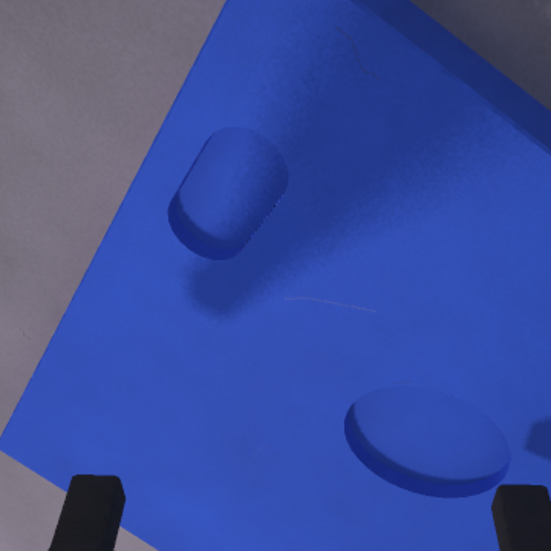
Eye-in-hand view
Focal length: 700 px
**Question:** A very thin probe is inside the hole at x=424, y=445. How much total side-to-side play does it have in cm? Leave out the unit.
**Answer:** 3.4

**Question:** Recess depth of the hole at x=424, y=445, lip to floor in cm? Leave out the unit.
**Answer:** 0.4

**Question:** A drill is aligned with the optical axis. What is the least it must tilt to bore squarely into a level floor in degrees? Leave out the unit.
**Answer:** 44

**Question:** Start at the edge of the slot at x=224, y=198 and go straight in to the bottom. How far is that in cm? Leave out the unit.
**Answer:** 0.4

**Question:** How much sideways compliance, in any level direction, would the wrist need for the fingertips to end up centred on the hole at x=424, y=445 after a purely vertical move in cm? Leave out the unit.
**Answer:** 1.9

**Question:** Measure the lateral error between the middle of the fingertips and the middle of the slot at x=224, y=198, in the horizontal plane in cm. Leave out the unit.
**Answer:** 5.3

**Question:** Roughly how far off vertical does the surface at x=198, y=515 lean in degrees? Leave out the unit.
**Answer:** 90

